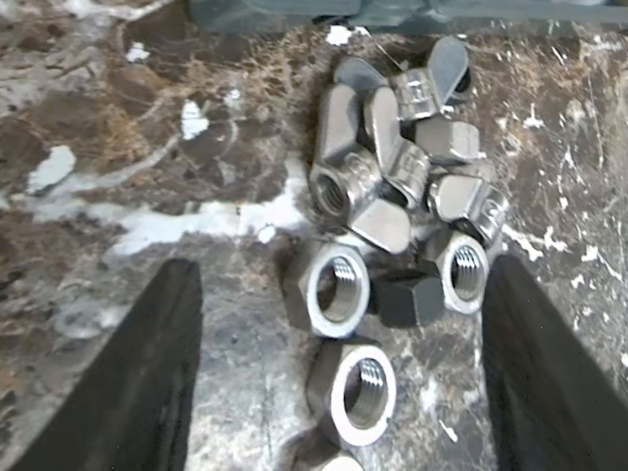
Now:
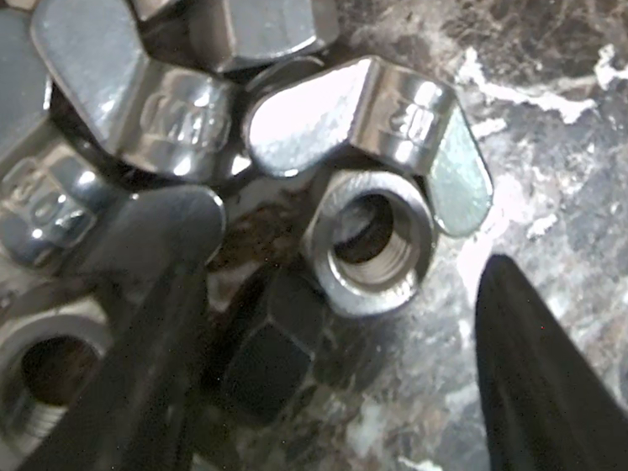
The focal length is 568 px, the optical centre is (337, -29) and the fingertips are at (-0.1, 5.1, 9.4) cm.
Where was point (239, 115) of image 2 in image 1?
[431, 182]
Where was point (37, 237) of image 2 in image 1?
[355, 200]
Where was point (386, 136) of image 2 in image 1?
[481, 222]
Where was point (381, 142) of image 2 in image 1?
[479, 224]
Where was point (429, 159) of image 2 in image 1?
[495, 241]
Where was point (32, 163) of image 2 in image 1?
[358, 157]
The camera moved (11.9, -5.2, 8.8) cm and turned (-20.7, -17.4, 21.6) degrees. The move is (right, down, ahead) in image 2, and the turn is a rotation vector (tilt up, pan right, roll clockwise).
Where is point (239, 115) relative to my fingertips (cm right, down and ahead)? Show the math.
Match in image 1: (431, 182)
Lens distortion: small
Without the rotation = (431, 182) rotated by (20.7, 17.4, -21.6) degrees = (650, -103)
Disparity in x = 650 − 239 = 411 px
Pixels from centre = 650 − 337 = 313 px
Depth = (focal length × move right − pixels from centre × move ahead) / disparity = (568 × 11.9 − 313 × 8.8) / 411 = (6759.2 − 2754.4) / 411 = 4004.8 / 411 = 9.7 cm
Right of the camera ≈ -1.7 cm
Down from the camera ≈ 2.3 cm
From the fingertips = (right, down, depth) − fingertips = (-1.7, 2.3, 9.7) − (-0.1, 5.1, 9.4) = (-1.6, -2.8, 0.3) cm
Between the fingers? no
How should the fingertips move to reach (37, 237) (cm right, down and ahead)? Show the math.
Match in image 1: (355, 200)
Lens distortion: small
Without the rotation = (355, 200) rotated by (20.7, 17.4, -21.6) degrees = (572, -60)
Disparity in x = 572 − 37 = 535 px
Pixels from centre = 572 − 337 = 235 px
Depth = (focal length × move right − pixels from centre × move ahead) / disparity = (568 × 11.9 − 235 × 8.8) / 535 = (6759.2 − 2068) / 535 = 4691.2 / 535 = 8.8 cm
Right of the camera ≈ -4.7 cm
Down from the camera ≈ 3.8 cm
From the fingertips = (right, down, depth) − fingertips = (-4.7, 3.8, 8.8) − (-0.1, 5.1, 9.4) = (-4.6, -1.3, -0.6) cm
Between the fingers? maybe
